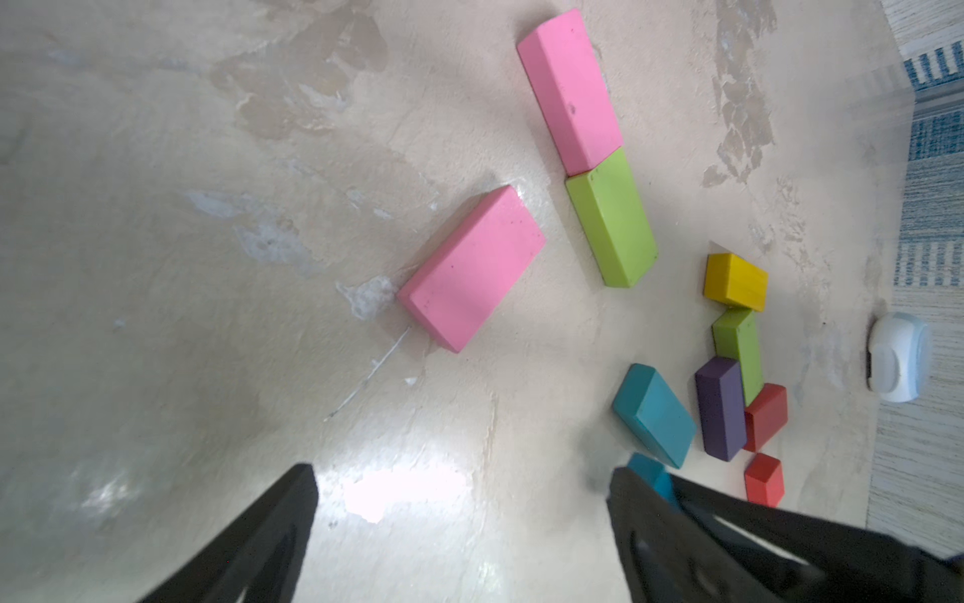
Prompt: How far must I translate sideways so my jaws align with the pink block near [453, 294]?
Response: 0.5 cm left.

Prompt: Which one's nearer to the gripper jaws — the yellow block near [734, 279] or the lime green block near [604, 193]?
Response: The lime green block.

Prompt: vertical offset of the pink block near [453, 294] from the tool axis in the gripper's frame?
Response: 3.4 cm up.

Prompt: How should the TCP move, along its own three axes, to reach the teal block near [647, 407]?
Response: 9.7 cm right, 4.4 cm down, 7.2 cm forward.

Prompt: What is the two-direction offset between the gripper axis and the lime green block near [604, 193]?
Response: 6.3 cm right, 5.6 cm up.

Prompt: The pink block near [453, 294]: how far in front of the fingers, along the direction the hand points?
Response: Roughly 4.4 cm.

